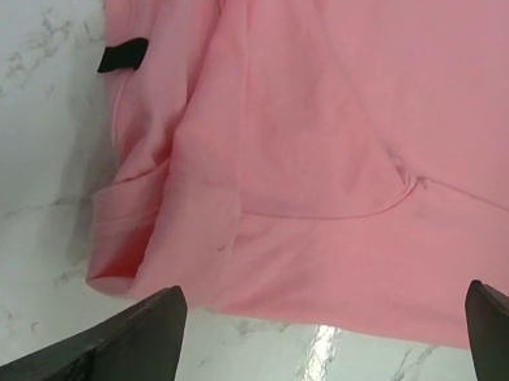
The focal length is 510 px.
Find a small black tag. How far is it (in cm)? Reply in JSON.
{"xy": [125, 56], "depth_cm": 23.7}
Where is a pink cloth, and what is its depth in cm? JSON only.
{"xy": [377, 115], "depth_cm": 32.7}
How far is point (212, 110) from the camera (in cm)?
26.1
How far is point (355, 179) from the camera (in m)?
0.320
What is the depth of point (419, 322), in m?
0.358
